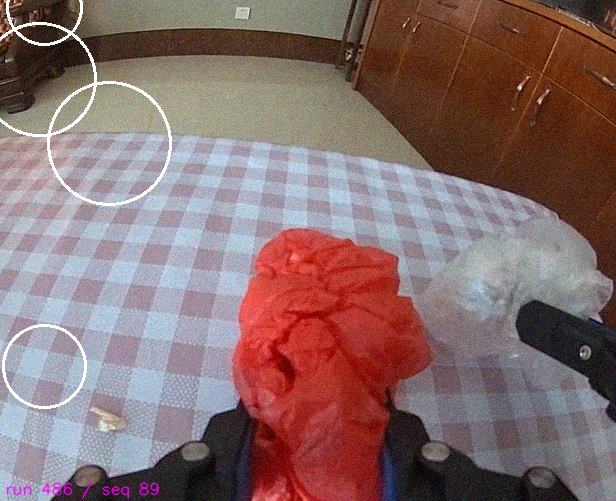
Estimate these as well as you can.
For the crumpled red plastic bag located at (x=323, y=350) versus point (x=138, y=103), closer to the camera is the crumpled red plastic bag located at (x=323, y=350).
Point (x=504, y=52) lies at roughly 91.5 cm from the camera.
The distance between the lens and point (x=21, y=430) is 9.8 cm.
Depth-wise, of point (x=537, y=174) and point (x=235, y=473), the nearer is point (x=235, y=473).
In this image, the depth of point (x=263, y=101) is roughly 159.6 cm.
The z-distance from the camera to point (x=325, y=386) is 8.1 cm.
